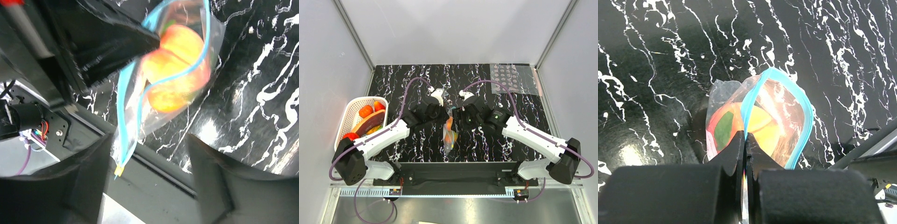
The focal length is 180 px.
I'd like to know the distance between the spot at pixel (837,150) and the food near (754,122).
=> approximately 29.2 centimeters
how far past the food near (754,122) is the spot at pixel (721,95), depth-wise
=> approximately 12.7 centimeters
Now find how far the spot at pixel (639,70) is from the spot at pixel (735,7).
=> approximately 18.6 centimeters
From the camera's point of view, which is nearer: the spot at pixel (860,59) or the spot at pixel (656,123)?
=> the spot at pixel (656,123)
